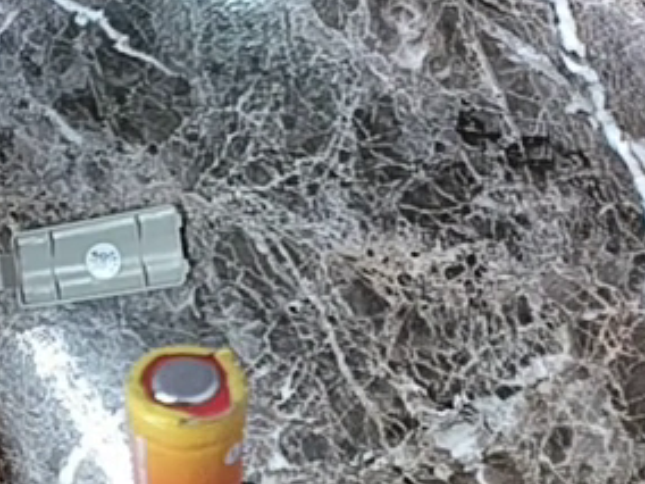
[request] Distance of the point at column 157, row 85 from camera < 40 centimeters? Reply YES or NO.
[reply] YES
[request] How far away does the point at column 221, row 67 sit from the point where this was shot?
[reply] Roughly 22.7 centimeters
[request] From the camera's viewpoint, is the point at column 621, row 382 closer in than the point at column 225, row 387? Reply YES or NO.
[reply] NO
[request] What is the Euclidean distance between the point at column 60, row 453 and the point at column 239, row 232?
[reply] Roughly 8.9 centimeters
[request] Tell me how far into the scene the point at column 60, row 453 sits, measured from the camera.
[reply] Roughly 22.7 centimeters
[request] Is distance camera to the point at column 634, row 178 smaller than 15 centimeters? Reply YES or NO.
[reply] NO
